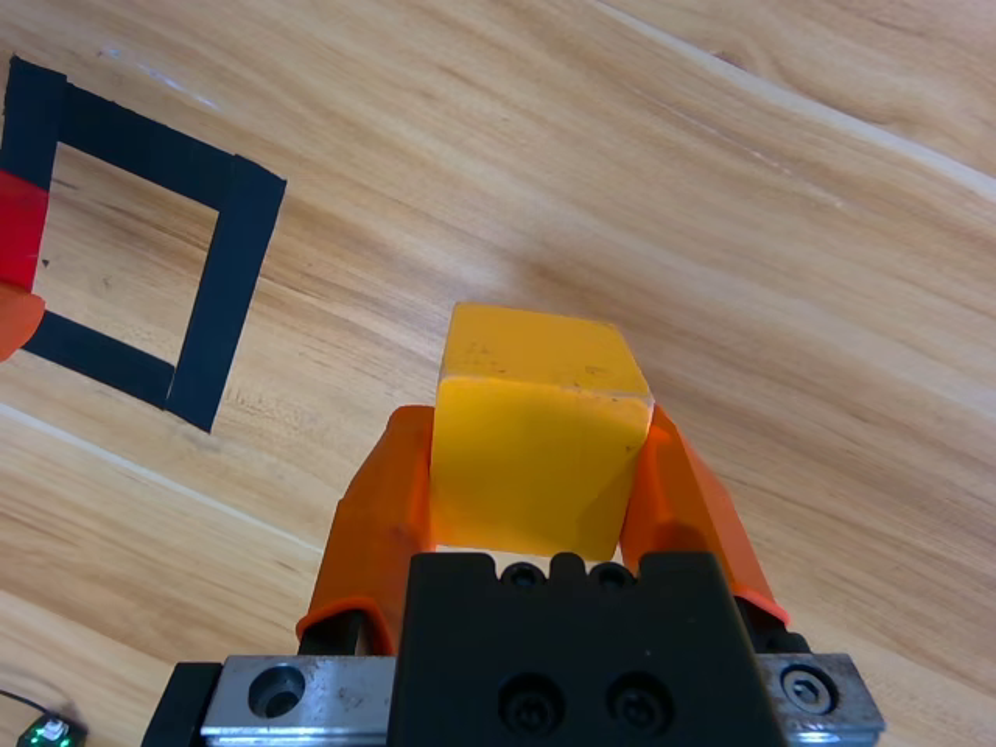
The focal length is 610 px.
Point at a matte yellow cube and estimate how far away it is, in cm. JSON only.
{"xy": [545, 403], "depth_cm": 11.9}
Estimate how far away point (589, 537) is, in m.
0.13
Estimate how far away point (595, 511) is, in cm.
13.0
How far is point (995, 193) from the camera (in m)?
0.18
